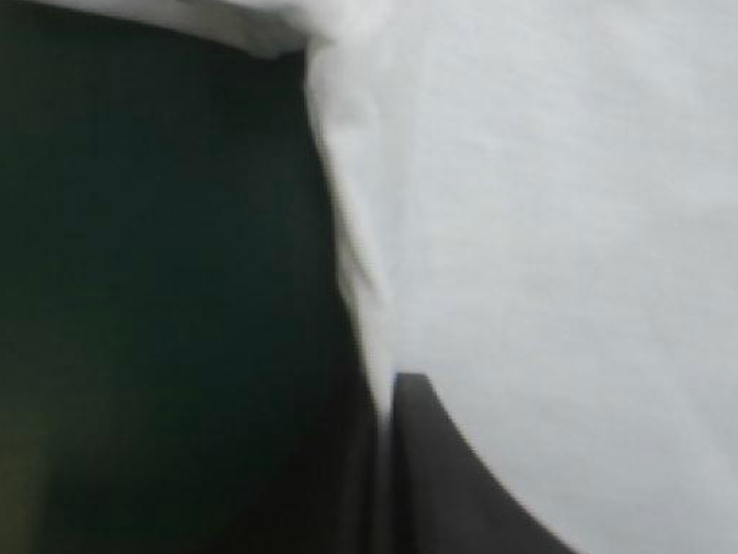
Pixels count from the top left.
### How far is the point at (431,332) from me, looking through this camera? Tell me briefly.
The scene depth at the point at (431,332) is 13.0 centimetres.

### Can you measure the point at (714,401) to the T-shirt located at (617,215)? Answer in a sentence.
The vector from the point at (714,401) to the T-shirt located at (617,215) has a length of 3.9 centimetres.

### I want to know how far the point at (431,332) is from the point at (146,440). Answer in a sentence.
The straight-line distance between the point at (431,332) and the point at (146,440) is 5.3 centimetres.

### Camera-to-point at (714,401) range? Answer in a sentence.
Seen from the camera, the point at (714,401) lies at a depth of 13.4 centimetres.

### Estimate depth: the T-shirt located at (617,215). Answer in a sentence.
The estimated depth of the T-shirt located at (617,215) from the camera is 13.6 centimetres.

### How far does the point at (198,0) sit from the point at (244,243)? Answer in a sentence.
Between the point at (244,243) and the point at (198,0), the distance is 4.4 centimetres.

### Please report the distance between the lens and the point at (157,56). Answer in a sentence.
From where the picture was taken, the point at (157,56) is about 12.7 centimetres away.

